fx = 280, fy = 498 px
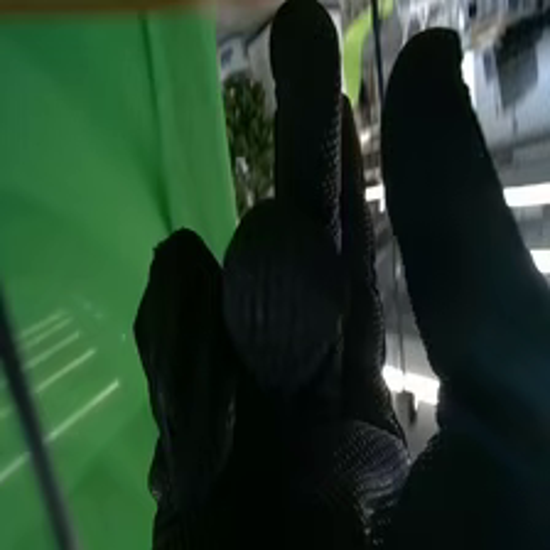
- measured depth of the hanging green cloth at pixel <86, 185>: 1.02 metres
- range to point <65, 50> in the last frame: 0.97 metres
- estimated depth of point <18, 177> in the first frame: 0.88 metres
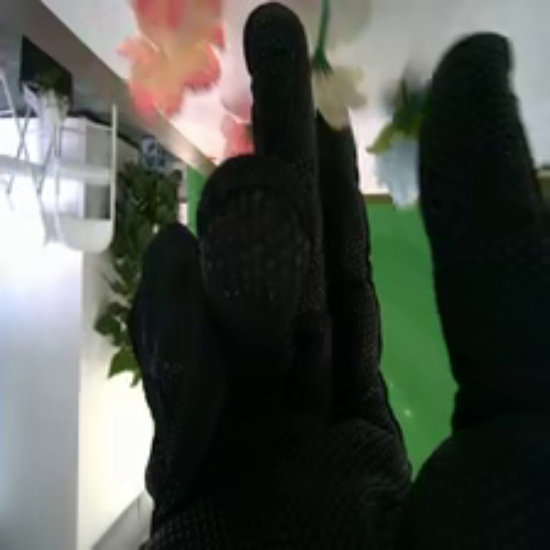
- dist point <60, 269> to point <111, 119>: 0.87 metres
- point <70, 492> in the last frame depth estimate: 2.39 metres
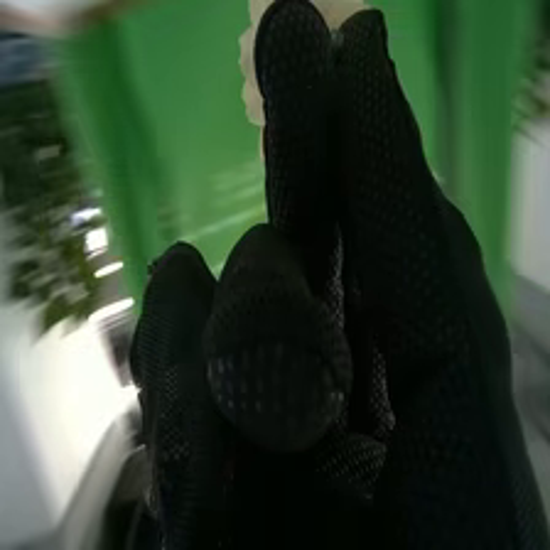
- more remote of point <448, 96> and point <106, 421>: point <106, 421>
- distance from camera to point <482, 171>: 1.23 metres
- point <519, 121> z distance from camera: 1.16 metres
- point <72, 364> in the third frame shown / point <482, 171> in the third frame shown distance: 3.53 metres
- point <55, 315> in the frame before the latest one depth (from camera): 2.41 metres
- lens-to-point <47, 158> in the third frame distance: 2.48 metres
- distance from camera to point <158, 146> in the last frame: 1.14 metres
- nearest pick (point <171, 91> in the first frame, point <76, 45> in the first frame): point <76, 45> in the first frame
